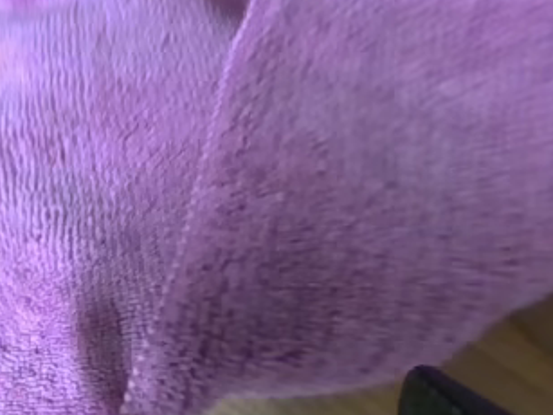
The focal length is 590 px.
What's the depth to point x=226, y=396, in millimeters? 164 mm
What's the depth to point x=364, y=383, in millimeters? 165 mm
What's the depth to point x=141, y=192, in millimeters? 163 mm
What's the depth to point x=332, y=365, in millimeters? 163 mm
